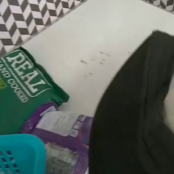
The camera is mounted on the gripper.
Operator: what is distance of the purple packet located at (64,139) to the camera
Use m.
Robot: 0.401 m
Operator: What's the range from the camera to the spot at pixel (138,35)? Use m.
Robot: 0.593 m
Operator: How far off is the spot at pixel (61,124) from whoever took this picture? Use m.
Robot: 0.418 m
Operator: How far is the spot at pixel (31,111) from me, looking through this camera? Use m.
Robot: 0.450 m
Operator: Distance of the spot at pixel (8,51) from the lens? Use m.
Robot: 0.610 m
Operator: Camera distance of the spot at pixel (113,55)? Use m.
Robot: 0.556 m
